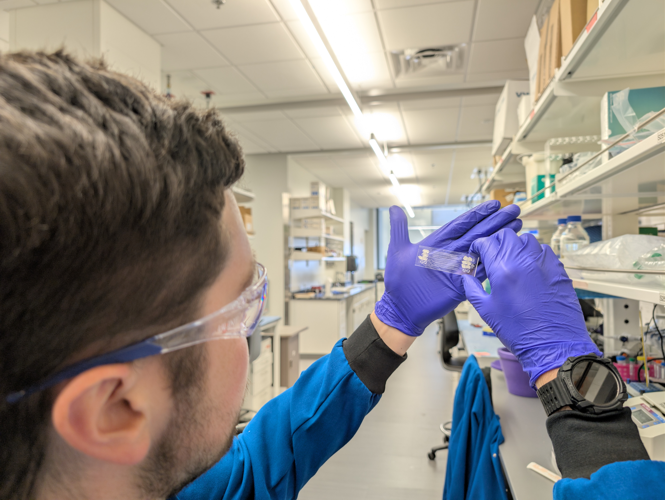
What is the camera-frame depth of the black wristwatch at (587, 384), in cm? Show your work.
Edge pixels: (536, 390), (626, 390)
Actual span parallel to the image plane ≈ 8.7 cm
Span in the image = 626 − 536 = 90 px
Focal length ≈ 460 px
Distance from the camera = focal length × actual span / span in the image = 460 × 8.7 / 90 = 44.5 cm
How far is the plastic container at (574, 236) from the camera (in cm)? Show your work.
Edge pixels: (580, 215), (561, 257)
Actual span parallel to the image plane ≈ 17.9 cm
Span in the image = √((580 − 561)² + (257 − 215)²) = 46 px
Distance from the camera = focal length × actual span / span in the image = 460 × 17.9 / 46 = 179.0 cm
